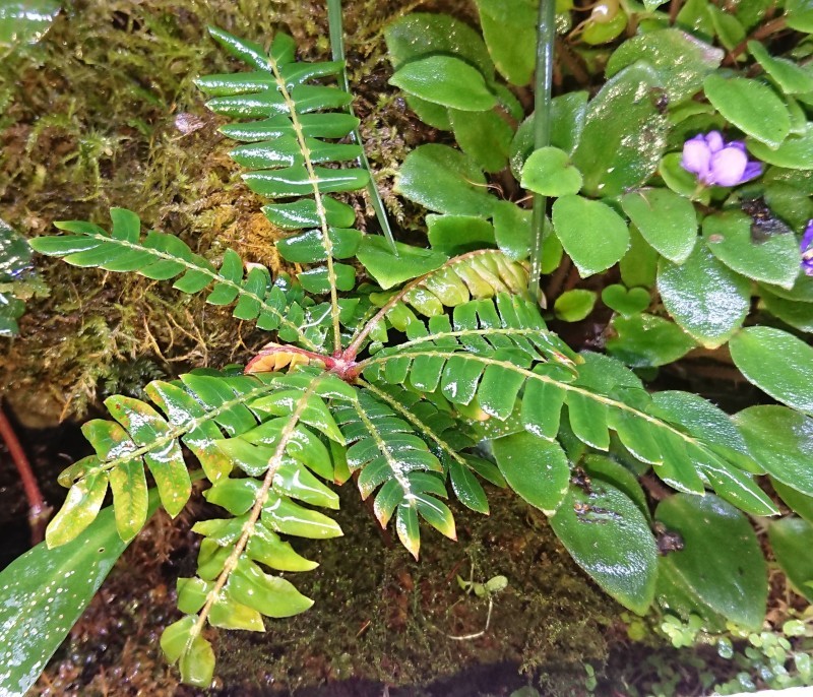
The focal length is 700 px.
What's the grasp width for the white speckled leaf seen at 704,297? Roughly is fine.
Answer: About 2 cm
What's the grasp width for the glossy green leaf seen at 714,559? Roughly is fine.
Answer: About 3 cm
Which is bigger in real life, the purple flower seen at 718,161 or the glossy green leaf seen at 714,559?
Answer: The glossy green leaf
